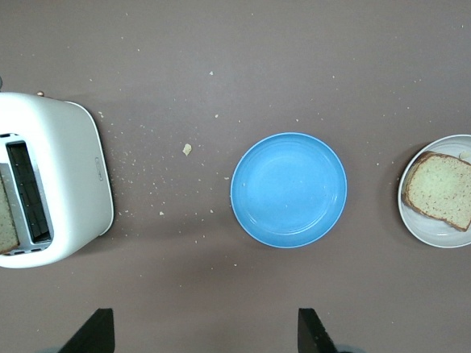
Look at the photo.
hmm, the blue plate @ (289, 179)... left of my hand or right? Right
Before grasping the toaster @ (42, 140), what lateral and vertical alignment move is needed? Left 0.214 m and up 0.112 m
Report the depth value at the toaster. 0.377 m
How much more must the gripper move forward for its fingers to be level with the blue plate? 0.388 m
